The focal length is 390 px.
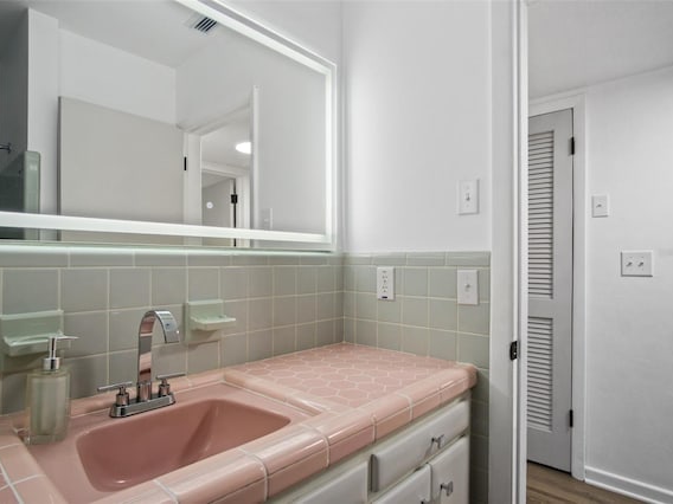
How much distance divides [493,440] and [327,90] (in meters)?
1.45

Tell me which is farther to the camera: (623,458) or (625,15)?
(623,458)

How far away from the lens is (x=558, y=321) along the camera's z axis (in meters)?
2.36

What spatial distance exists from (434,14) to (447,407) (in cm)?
134

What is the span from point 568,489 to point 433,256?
1.72 m

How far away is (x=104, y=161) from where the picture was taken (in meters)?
0.98

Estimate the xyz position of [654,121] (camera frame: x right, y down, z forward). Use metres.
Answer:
(1.68, -0.69, 2.15)

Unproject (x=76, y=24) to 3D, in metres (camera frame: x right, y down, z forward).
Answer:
(-0.64, -0.56, 0.94)

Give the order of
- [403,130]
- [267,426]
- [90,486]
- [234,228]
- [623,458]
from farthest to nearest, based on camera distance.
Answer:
[623,458]
[403,130]
[234,228]
[267,426]
[90,486]

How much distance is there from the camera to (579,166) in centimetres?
232

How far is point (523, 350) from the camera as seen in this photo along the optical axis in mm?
1284

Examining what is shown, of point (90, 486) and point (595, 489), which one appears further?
point (595, 489)

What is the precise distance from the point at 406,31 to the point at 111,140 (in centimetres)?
114

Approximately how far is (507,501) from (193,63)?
1658 mm

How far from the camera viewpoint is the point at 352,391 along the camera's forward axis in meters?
1.03

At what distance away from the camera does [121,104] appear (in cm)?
102

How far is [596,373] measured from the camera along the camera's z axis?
226 cm

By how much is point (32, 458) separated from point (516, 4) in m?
1.69

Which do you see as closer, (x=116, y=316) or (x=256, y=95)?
(x=116, y=316)

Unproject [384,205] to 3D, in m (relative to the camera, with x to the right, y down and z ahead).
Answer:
(0.19, -0.19, 1.57)

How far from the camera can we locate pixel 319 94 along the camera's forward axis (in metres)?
1.65

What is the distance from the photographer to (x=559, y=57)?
2.06 metres

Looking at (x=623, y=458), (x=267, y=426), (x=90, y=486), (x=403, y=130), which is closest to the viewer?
(x=90, y=486)
